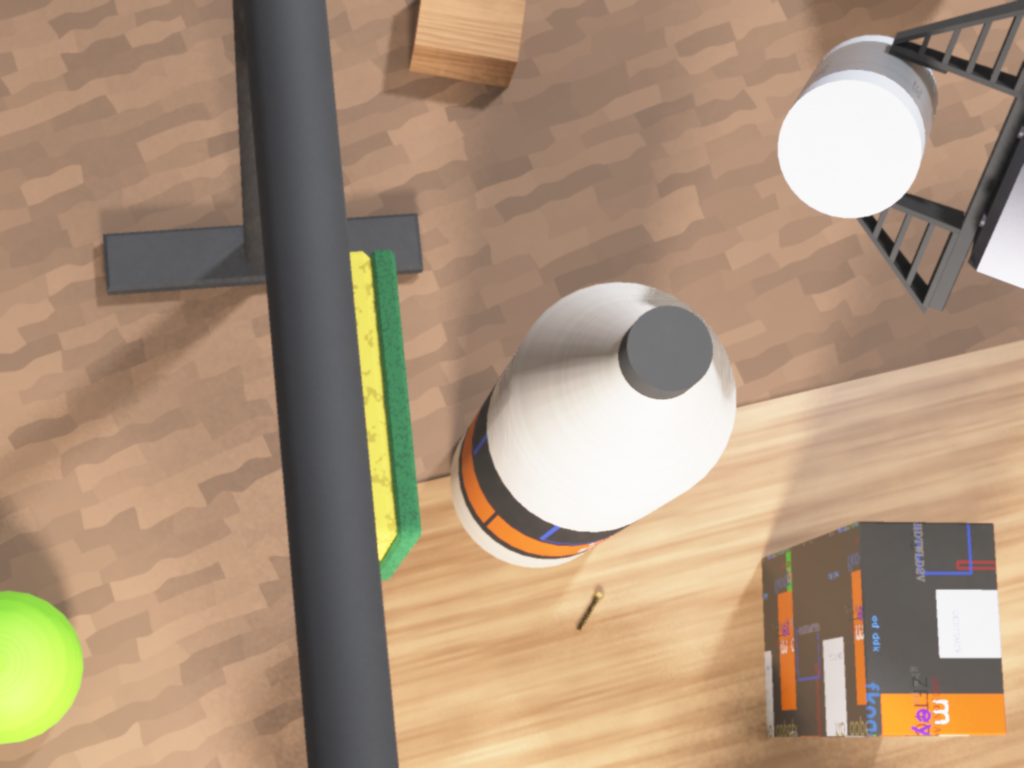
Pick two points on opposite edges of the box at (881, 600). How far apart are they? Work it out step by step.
Physical size ≈ 9.1 cm
Opposite edges: (879, 522), (886, 736)
Size in the image = √((886 - 879)² + (736 - 522)²) = 214 px
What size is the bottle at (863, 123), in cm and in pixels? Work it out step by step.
Physical size ≈ 6.2 cm
Opposite edges: (814, 207), (902, 59)
Size in the image = √((902 - 814)² + (207 - 59)²) = 172 px
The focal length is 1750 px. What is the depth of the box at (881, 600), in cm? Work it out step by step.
Distance = focal length × physical size / size in the image = 1750 × 9.1 / 214 = 74.4 cm
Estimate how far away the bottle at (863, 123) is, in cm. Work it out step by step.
Distance = focal length × physical size / size in the image = 1750 × 6.2 / 172 = 63.1 cm
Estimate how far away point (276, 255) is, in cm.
41.2
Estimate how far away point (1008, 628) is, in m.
0.918
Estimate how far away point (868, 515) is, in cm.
92.0
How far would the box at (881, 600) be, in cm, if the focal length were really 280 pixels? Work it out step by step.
Distance = focal length × physical size / size in the image = 280 × 9.1 / 214 = 11.9 cm
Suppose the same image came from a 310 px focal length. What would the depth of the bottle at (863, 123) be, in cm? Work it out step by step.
Distance = focal length × physical size / size in the image = 310 × 6.2 / 172 = 11.2 cm
